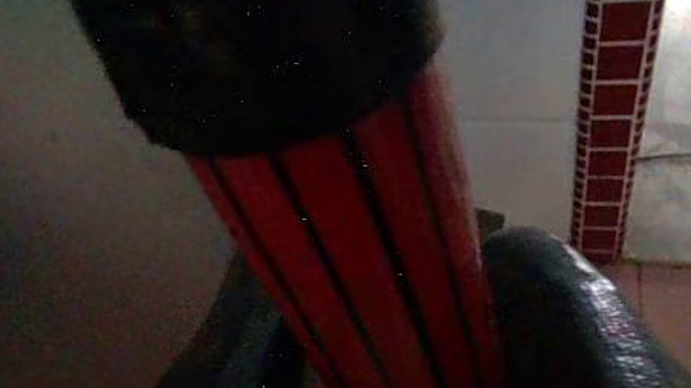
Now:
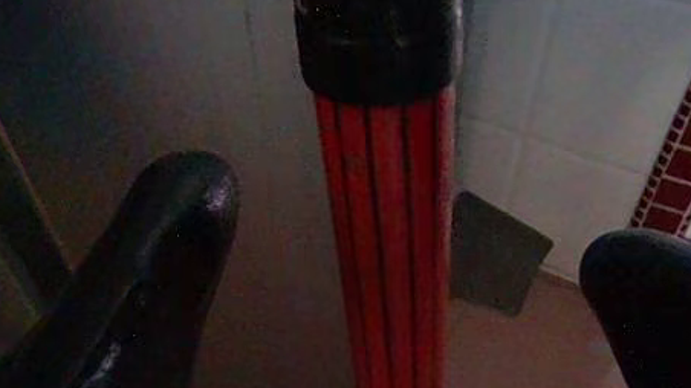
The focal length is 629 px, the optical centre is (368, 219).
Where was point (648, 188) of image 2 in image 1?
[581, 135]
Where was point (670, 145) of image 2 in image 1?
[587, 84]
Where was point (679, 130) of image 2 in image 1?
[591, 66]
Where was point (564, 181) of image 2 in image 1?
[491, 152]
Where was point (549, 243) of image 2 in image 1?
[500, 218]
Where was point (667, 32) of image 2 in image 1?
out of view
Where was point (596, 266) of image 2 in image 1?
on the gripper
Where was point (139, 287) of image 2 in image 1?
on the gripper
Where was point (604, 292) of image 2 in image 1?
on the gripper
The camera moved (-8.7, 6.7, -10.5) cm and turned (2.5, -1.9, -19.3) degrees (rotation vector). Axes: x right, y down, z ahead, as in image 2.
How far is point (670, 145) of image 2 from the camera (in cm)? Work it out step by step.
Same point in image 1: (587, 84)
Lens distortion: small
With the camera's turn undone = (587, 84) rotated by (-2.5, 1.9, 19.3) degrees = (637, 194)
Shift in y = 194 - 145 = 49 px
Pixels from centre = 194 - 219 = -25 px
Depth = (focal length * move down - pixels from centre * move ahead) / shift = (629 * 6.7 - (-25) * (-10.5)) / 49 = (4214.3 - 262.5) / 49 = 3951.8 / 49 = 80.6 cm
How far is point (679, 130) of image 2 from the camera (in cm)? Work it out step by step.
Same point in image 1: (591, 66)
Lens distortion: small
With the camera's turn undone = (591, 66) rotated by (-2.5, 1.9, 19.3) degrees = (647, 178)
Shift in y = 178 - 130 = 48 px
Pixels from centre = 178 - 219 = -41 px
Depth = (focal length * move down - pixels from centre * move ahead) / shift = (629 * 6.7 - (-41) * (-10.5)) / 48 = (4214.3 - 430.5) / 48 = 3783.8 / 48 = 78.8 cm
